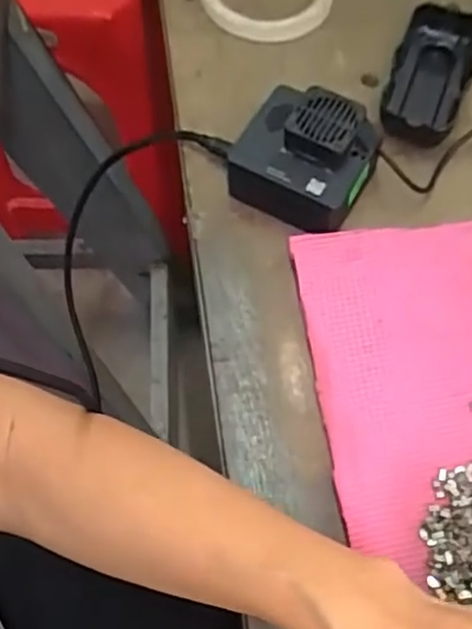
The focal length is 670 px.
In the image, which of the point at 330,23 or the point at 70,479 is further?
the point at 330,23

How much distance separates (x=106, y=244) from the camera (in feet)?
3.42

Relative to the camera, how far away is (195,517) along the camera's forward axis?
0.926ft

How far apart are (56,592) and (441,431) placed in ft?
1.13

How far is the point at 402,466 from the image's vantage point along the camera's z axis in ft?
1.17

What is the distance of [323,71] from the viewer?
0.53 m

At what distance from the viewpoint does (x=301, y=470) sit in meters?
0.37

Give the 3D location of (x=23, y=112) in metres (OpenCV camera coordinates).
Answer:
(-0.219, -0.200, 0.771)

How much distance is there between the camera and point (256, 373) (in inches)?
15.71

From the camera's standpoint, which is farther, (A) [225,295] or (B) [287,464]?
(A) [225,295]

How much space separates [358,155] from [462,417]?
0.17 m

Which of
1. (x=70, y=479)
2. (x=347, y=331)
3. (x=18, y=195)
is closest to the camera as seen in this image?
(x=70, y=479)

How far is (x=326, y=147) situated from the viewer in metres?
0.43

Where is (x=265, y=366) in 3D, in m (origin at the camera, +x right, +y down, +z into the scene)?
(0.018, 0.033, 0.403)

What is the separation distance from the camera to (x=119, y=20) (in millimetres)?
902

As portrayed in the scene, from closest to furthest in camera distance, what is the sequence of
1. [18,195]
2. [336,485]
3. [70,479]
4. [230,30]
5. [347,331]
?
[70,479] → [336,485] → [347,331] → [230,30] → [18,195]

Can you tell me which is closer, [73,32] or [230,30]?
[230,30]

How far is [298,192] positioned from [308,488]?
0.18 m

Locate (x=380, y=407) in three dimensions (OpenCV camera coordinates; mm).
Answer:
(83, 54, 376)

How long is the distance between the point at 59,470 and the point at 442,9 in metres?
0.41

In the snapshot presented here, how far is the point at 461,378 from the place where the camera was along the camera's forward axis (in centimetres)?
38.3

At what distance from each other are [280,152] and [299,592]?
27.7 centimetres

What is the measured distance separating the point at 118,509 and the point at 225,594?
0.06 m
